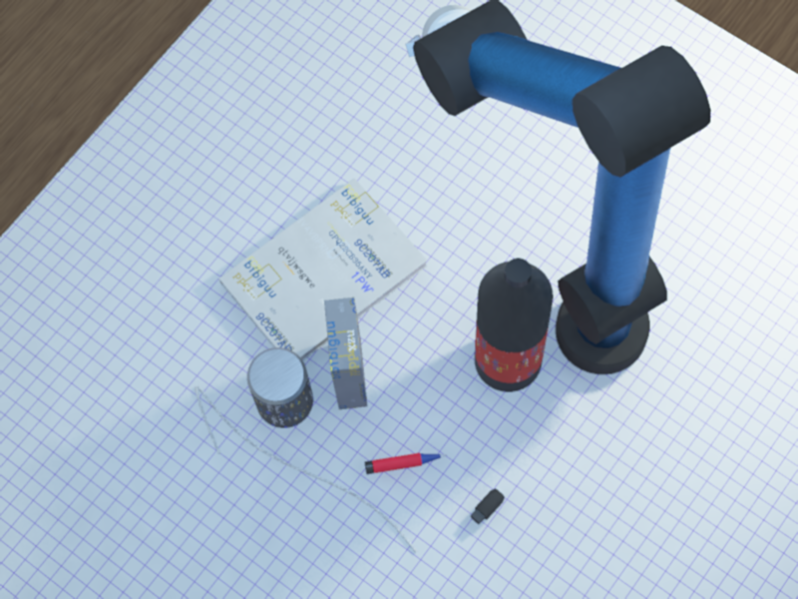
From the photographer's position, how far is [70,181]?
7.087 feet

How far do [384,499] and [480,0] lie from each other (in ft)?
2.40

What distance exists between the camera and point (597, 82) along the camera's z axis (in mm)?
1519

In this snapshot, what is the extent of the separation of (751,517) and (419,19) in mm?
826

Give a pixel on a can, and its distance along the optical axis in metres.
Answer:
[280,387], 1.931 metres

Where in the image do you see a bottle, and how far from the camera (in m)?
[512,324], 1.813 m

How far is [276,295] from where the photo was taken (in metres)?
2.07

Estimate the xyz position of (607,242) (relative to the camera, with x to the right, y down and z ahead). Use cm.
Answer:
(22.9, -6.3, 173.2)

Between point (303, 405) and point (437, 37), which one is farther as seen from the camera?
point (303, 405)

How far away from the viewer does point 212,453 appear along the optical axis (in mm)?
2017

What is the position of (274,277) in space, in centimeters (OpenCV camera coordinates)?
(-16.3, -3.0, 208.1)

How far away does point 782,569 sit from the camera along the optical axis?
1945 mm

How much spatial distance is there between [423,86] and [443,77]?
20.38 inches

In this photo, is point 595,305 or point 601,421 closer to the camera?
point 595,305

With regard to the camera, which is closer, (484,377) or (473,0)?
(484,377)

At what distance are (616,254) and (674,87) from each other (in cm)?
29.9

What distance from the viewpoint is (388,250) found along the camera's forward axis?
2.09m

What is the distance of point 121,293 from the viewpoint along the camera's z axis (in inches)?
82.66

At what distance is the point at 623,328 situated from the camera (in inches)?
77.22
